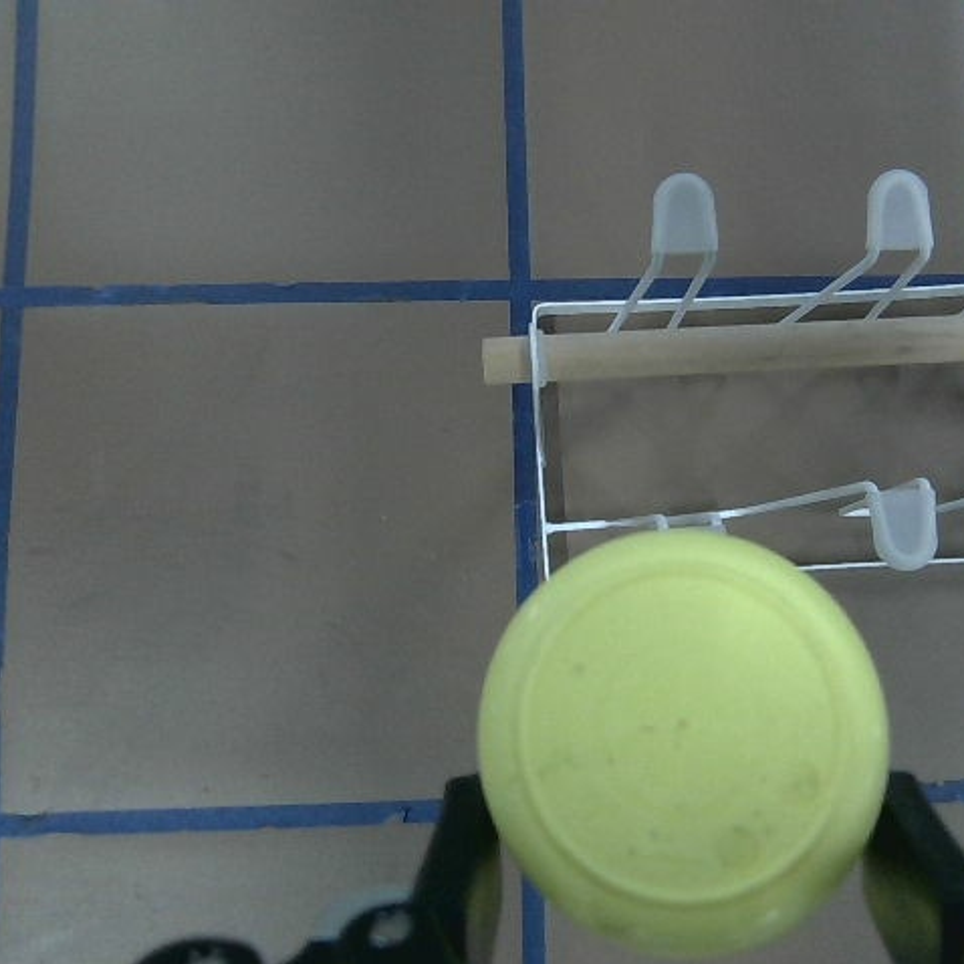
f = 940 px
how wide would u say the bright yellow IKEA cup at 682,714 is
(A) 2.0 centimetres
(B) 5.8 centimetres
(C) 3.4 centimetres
(B)
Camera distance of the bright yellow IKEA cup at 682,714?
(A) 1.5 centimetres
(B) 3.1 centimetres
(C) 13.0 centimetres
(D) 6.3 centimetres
(C)
